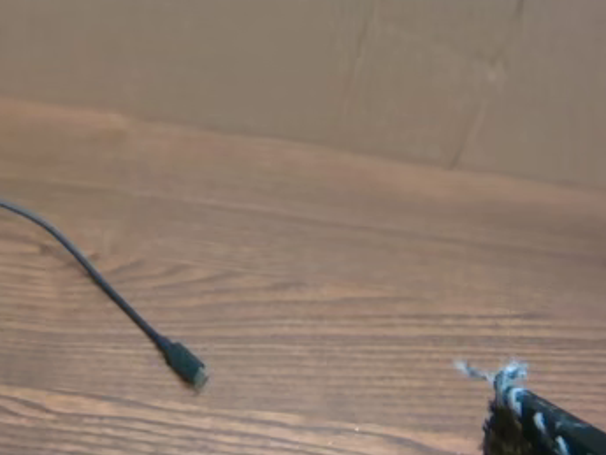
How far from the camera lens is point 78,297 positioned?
341 mm

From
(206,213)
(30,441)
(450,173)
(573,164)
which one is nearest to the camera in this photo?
(30,441)

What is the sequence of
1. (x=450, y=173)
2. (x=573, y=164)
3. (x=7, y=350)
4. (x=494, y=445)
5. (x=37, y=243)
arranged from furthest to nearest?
(x=573, y=164) → (x=450, y=173) → (x=37, y=243) → (x=7, y=350) → (x=494, y=445)

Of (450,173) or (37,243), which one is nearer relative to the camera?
(37,243)

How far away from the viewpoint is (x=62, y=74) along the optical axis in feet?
1.838

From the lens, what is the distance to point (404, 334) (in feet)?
1.294

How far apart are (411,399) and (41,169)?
33.7 cm

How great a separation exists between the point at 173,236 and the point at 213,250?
0.106ft

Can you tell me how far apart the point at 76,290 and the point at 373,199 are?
0.300 m

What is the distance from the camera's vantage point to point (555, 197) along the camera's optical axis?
0.653 meters

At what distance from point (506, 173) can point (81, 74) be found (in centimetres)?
48.6

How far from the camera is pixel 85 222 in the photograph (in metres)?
0.408

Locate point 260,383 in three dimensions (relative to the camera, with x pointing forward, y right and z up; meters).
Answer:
(0.324, -0.025, -0.088)

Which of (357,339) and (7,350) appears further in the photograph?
(357,339)

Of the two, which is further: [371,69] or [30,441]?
[371,69]

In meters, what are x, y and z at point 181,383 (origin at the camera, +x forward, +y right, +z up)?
(0.309, -0.067, -0.086)

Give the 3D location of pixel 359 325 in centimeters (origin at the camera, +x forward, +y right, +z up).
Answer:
(38.9, 3.5, -6.5)

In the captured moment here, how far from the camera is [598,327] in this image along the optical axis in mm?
460

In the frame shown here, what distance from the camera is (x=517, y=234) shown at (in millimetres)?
558

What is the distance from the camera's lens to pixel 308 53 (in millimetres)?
588

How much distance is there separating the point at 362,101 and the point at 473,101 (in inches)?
4.69

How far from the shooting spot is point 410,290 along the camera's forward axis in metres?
0.440

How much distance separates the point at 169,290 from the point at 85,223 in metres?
0.093
